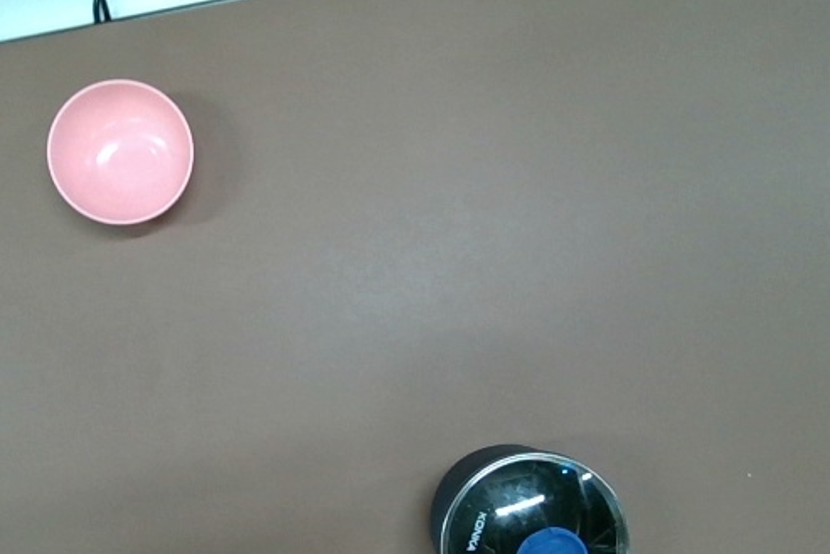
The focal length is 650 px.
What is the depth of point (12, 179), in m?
0.66
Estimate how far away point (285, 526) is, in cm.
66.7
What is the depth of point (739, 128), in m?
0.67
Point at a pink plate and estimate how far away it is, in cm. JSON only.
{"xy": [122, 149], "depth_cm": 64.8}
